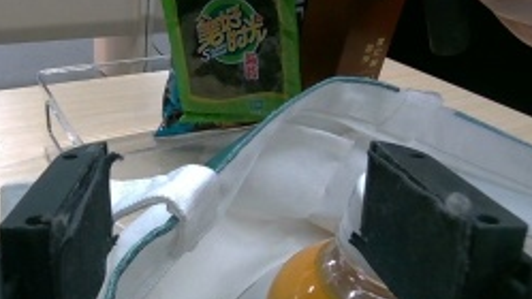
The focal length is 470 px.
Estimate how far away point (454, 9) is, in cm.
28.5
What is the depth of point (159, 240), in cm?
15.1
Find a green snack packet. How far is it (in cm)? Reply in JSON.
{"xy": [227, 3], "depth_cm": 34.6}
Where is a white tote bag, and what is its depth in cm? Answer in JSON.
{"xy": [306, 163], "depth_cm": 27.9}
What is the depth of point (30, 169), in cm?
40.2
